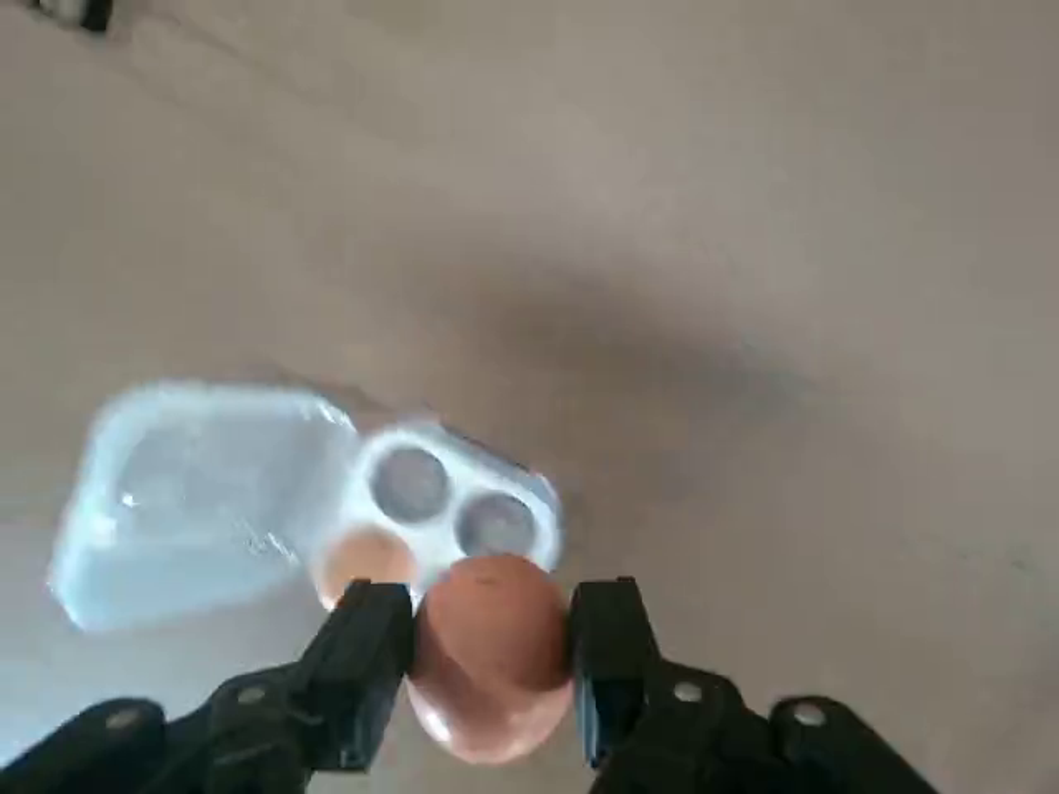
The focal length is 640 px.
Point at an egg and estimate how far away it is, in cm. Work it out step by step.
Position in the image: (490, 693)
Endpoints: (479, 558), (495, 762)
Size in the image = √((495 − 479)² + (762 − 558)²) = 205 px
True size ≈ 4.2 cm
Distance from the camera = focal length × true size ÷ size in the image = 640 × 4.2 ÷ 205 = 13.1 cm
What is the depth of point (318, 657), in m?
0.11
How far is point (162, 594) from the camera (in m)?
0.27
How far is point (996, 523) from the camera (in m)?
0.30
